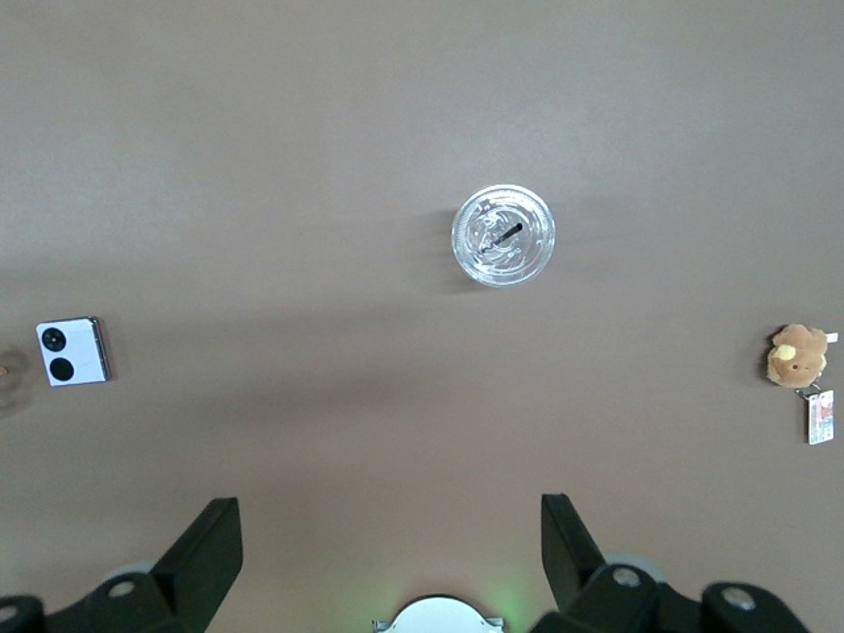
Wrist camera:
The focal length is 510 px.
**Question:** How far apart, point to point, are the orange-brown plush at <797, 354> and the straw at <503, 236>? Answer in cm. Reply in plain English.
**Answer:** Going straight from the orange-brown plush at <797, 354> to the straw at <503, 236> covers 41.3 centimeters.

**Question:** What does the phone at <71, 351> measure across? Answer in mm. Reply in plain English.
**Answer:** A grasp on the phone at <71, 351> requires a jaw opening of about 82 millimeters.

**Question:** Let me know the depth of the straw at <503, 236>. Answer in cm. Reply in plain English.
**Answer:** From where the picture was taken, the straw at <503, 236> is about 47.9 centimeters away.

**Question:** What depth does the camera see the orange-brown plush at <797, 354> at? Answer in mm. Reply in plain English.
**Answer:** Relative to the camera, the orange-brown plush at <797, 354> sits at a depth of 607 millimeters.

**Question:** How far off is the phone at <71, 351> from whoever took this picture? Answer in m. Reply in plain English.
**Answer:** From where the picture was taken, the phone at <71, 351> is about 0.649 meters away.

